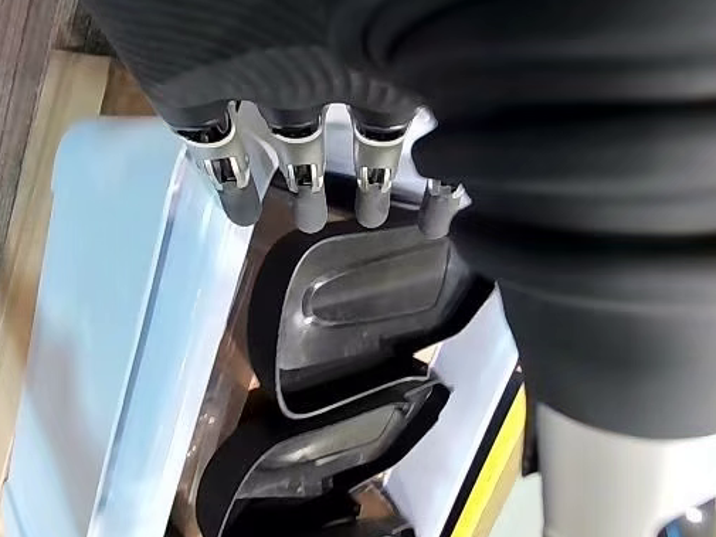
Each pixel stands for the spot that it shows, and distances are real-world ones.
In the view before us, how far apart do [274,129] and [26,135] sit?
0.509 meters

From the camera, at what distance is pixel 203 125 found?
116 mm

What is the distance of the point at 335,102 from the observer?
9.7cm

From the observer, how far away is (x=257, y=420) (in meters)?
0.307

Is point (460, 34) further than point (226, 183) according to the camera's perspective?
No

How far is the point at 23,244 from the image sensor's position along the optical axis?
1.554 ft

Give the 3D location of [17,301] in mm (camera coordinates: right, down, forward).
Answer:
(-372, 35, 464)

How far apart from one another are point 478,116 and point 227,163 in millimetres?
92

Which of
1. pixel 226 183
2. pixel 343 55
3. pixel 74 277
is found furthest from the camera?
pixel 74 277

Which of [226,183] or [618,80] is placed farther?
[226,183]

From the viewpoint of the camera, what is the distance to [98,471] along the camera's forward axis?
191mm

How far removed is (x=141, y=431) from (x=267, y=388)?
11.2 cm

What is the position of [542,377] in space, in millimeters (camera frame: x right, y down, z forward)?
(27, 16, 65)

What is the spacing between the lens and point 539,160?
0.053 meters

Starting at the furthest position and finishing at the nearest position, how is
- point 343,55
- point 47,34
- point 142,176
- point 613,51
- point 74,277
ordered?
point 47,34
point 74,277
point 142,176
point 343,55
point 613,51

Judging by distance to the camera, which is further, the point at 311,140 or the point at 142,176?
the point at 142,176

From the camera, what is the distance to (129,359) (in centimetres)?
18.5

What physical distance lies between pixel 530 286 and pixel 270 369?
0.764 ft

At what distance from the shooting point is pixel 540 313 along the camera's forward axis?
60 millimetres

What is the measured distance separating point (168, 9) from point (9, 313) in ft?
1.817

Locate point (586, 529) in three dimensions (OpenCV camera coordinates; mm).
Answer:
(35, 40, 67)

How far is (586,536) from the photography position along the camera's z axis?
0.220ft
